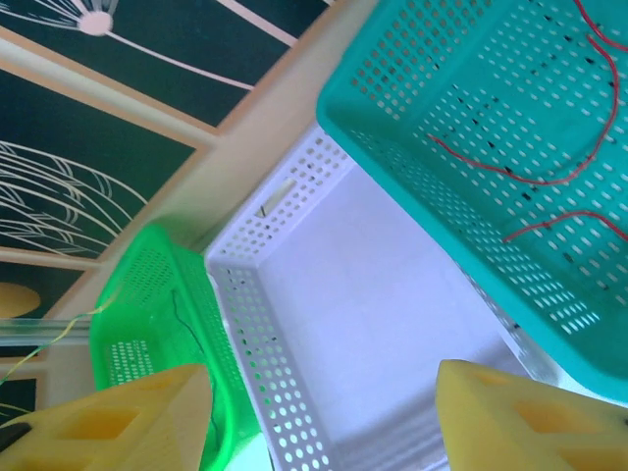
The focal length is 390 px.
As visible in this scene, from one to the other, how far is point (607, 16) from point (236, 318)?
1.535ft

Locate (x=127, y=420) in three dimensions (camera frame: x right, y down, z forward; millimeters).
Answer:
(-34, 33, 70)

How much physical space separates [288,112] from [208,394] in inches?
17.93

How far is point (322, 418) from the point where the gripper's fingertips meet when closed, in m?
0.386

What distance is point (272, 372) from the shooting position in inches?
17.52

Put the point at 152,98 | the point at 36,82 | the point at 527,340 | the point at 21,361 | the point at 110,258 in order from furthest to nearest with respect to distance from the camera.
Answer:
the point at 21,361 → the point at 110,258 → the point at 152,98 → the point at 36,82 → the point at 527,340

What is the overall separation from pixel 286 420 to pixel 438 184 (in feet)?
0.945

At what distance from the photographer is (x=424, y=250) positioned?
39.8 centimetres

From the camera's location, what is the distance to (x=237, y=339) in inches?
17.67

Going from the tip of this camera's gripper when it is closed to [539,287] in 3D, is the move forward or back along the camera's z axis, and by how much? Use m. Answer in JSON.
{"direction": "forward", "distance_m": 0.179}

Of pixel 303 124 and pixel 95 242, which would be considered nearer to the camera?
pixel 303 124

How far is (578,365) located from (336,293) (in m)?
0.273

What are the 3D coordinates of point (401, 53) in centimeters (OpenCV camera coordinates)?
(8.8, -18.6, 38.6)

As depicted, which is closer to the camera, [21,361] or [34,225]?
[34,225]

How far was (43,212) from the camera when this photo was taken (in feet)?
1.731

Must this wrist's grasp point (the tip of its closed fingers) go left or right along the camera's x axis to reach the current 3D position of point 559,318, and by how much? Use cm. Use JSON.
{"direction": "right", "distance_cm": 15.5}

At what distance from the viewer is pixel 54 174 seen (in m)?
0.476

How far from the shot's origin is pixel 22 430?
0.063 metres

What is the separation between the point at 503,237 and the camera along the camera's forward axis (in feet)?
1.084

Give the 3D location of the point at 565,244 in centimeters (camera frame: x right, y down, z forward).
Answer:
(20.9, 0.4, 31.9)

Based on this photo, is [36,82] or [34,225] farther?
[34,225]

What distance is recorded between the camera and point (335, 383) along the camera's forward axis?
43.9 cm

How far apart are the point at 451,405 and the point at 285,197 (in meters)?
0.408

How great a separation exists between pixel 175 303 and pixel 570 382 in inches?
22.67

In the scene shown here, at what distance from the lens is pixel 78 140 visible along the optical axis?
1.460 feet

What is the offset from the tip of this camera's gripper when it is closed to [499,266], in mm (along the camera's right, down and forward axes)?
(128, -16, 177)

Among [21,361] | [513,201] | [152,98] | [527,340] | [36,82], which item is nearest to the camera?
[527,340]
